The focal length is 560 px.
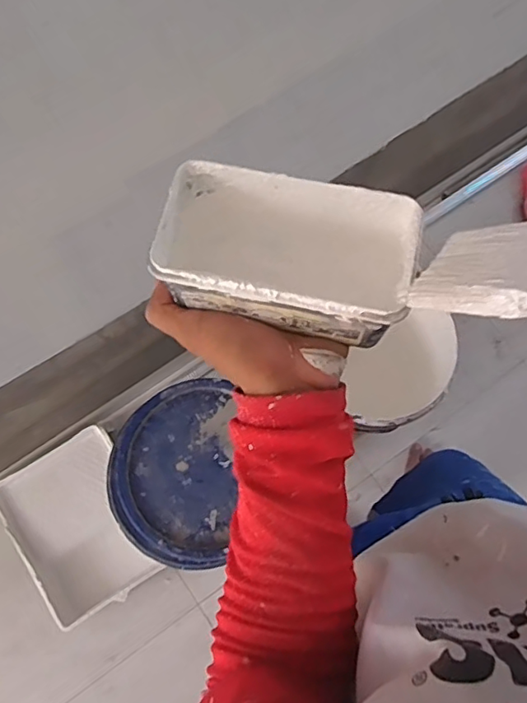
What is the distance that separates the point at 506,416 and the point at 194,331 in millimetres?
1262

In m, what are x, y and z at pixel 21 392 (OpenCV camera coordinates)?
(-0.412, 0.069, 0.951)

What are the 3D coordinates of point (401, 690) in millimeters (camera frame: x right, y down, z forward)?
(60, 147, 242)

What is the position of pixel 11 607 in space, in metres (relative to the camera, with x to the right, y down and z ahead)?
(-0.584, 0.594, 1.297)

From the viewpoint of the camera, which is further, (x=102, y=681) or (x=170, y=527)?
(x=102, y=681)

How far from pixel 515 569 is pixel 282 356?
0.20 meters

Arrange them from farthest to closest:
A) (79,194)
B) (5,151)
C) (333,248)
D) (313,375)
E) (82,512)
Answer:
(82,512)
(79,194)
(5,151)
(333,248)
(313,375)

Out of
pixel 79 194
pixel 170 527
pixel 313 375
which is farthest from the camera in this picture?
pixel 170 527

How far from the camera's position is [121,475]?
37.88 inches

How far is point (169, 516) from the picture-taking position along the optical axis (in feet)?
3.14

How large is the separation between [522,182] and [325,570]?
1.47 metres

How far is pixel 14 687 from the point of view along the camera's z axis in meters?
1.25

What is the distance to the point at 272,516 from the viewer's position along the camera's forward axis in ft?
1.10

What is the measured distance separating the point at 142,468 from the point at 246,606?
65.0 cm

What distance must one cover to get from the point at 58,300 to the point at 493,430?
111.2 cm

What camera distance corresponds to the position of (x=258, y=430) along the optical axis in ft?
1.05

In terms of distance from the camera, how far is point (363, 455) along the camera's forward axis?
1.35m

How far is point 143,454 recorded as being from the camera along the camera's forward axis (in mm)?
975

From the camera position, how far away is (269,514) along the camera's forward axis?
336mm

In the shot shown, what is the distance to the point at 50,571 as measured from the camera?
4.048ft

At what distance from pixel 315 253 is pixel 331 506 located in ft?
0.53

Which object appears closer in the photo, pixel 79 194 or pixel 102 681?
pixel 79 194

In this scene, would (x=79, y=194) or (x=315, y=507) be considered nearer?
(x=315, y=507)
